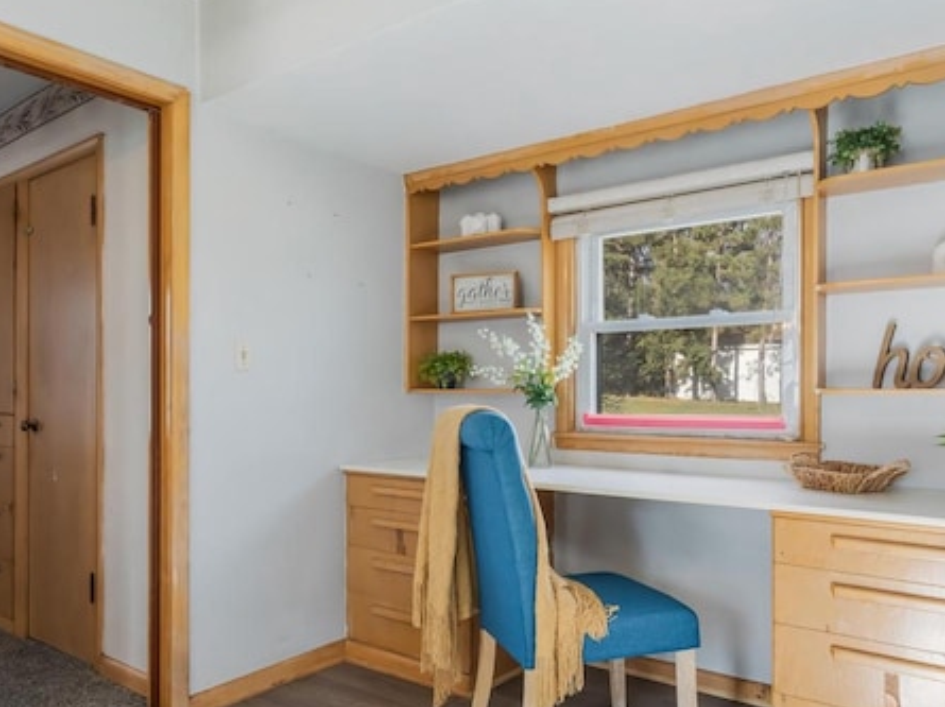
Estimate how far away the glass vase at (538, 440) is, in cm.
290.4
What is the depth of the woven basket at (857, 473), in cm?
216.8
